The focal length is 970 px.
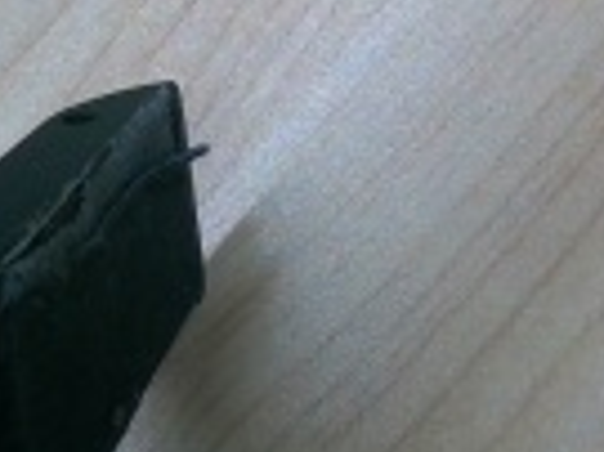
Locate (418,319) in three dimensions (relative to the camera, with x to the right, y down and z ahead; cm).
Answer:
(1.2, 1.0, 10.0)

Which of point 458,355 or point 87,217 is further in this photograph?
point 458,355

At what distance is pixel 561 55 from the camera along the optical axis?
10.7 centimetres

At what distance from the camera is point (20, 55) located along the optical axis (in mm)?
121

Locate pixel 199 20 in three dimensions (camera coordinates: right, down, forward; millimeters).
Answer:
(-11, -24, 118)

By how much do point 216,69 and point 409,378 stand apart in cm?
4.3

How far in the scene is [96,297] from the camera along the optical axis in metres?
0.078

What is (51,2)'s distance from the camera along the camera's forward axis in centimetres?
12.3

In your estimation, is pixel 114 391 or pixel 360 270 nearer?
pixel 114 391

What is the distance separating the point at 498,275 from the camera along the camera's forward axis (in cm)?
10.0

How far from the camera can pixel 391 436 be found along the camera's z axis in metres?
0.096

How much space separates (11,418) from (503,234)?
0.053 metres

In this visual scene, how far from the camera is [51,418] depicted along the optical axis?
7.2cm

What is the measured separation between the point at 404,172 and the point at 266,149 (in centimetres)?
1.6

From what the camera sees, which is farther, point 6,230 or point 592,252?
point 592,252

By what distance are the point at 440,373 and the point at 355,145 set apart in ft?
0.089

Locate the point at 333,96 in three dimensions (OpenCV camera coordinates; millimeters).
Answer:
(4, -15, 111)

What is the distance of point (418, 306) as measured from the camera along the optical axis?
0.101m

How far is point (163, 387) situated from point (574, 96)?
2.10 inches

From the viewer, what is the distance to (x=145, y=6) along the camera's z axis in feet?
0.395
